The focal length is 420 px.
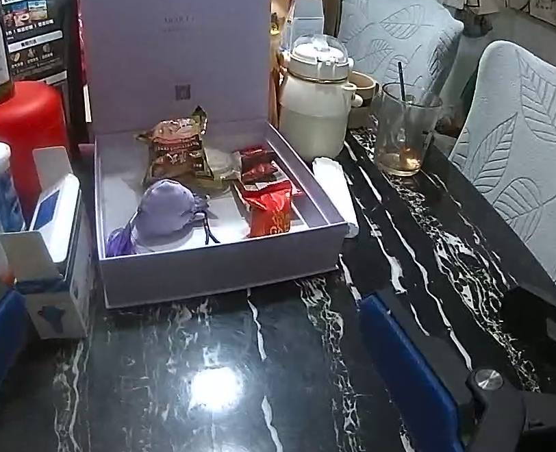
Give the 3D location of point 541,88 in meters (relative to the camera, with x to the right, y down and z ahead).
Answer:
(0.407, -0.183, 0.518)

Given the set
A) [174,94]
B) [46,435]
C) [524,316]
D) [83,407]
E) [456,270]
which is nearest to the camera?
[524,316]

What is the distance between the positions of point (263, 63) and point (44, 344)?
1.308 ft

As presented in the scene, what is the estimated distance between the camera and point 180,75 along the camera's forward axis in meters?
0.461

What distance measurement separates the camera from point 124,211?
0.441 m

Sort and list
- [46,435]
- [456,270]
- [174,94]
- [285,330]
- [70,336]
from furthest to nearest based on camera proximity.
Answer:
[174,94]
[456,270]
[285,330]
[70,336]
[46,435]

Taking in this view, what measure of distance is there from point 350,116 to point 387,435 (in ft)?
1.630

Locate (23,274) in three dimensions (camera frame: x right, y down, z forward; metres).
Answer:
(-0.175, 0.039, 0.255)

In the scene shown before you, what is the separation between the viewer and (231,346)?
334 millimetres

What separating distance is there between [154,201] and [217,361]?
0.161 meters

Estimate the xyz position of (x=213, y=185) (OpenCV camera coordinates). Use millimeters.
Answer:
(-67, -41, 430)

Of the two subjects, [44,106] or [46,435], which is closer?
[46,435]

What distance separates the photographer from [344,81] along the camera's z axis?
514 millimetres

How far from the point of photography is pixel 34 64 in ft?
1.222

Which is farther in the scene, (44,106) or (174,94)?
(174,94)

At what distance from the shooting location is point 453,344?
1.172 feet

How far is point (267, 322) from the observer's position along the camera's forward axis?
1.177 ft

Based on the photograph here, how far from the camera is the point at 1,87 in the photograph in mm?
293

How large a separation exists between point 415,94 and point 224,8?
11.66 inches

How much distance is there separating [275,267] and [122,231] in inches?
5.70

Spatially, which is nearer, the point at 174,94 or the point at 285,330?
the point at 285,330

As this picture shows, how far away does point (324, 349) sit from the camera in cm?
34.3

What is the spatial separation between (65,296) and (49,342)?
0.060 metres
